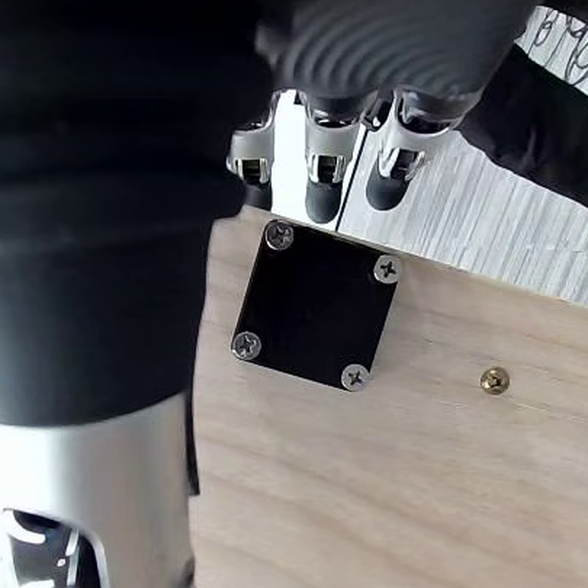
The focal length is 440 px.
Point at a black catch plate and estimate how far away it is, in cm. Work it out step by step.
Position in the image: (336, 321)
Edge pixels: (295, 374), (336, 238)
Span in pixels = sqrt((336 - 295)**2 + (374 - 238)**2) = 142 px
Actual span ~ 5.7 cm
Distance from the camera = focal length * actual span / span in pixels = 440 * 5.7 / 142 = 17.7 cm
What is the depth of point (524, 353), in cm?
17.7
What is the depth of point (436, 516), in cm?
18.0
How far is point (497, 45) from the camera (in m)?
0.077
